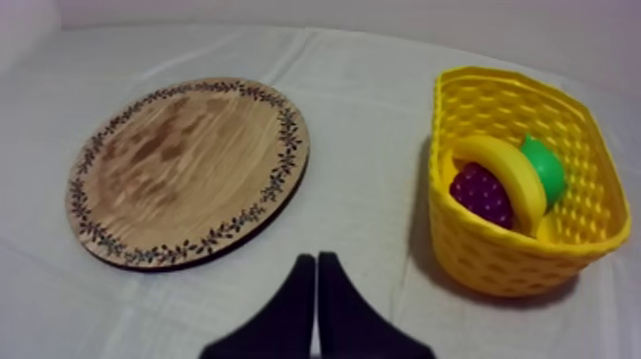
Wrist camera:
Given the basket near x=495, y=259 and the board near x=181, y=162, the farther one from the lens is the board.
The board near x=181, y=162 and the basket near x=495, y=259 sit about 34 cm from each other.
The z-distance from the camera to the banana near x=506, y=172 is 31 cm.
A straight line from the banana near x=506, y=172 to the surface at x=327, y=32 would be 42 cm long.
Measured from the camera, the closer of the surface at x=327, y=32 and the surface at x=618, y=302 is the surface at x=618, y=302.
Between the surface at x=417, y=267 and the surface at x=403, y=108, the lens is nearest to the surface at x=417, y=267.
The camera sees the surface at x=439, y=334 at a depth of 27 cm.
The camera is separated from the surface at x=618, y=319 by 26 cm.
